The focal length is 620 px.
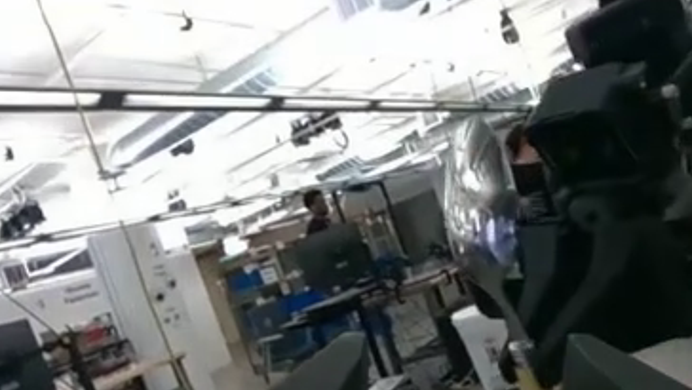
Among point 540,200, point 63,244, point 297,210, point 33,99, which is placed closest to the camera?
point 540,200

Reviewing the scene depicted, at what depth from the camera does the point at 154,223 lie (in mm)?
5767

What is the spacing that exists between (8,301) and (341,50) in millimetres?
3337

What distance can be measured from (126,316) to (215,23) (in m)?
2.570

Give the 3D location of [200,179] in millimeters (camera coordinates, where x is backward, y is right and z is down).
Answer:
(-5843, -1311, -125)

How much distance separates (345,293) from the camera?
470.0cm

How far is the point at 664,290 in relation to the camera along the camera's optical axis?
0.236m

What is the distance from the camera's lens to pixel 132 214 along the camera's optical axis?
5.693 m

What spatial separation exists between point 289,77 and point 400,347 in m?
2.464

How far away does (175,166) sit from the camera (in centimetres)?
583.6

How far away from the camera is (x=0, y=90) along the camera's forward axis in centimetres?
395.6

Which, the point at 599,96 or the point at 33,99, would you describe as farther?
the point at 33,99

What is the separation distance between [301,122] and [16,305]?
2848 millimetres

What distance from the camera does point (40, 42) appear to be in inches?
154.32

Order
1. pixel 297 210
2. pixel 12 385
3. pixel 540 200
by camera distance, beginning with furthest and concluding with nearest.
pixel 297 210, pixel 12 385, pixel 540 200

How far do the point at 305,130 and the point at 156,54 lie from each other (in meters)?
1.790

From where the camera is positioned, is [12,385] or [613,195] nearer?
[613,195]

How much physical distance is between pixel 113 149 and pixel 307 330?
229.8 centimetres

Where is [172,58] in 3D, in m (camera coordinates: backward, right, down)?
(-4.578, -1.204, -0.949)

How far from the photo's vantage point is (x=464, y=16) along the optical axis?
5424 millimetres

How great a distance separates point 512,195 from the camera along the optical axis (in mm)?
290

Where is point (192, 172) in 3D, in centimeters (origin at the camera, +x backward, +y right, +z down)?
(-584.6, -137.8, -19.4)
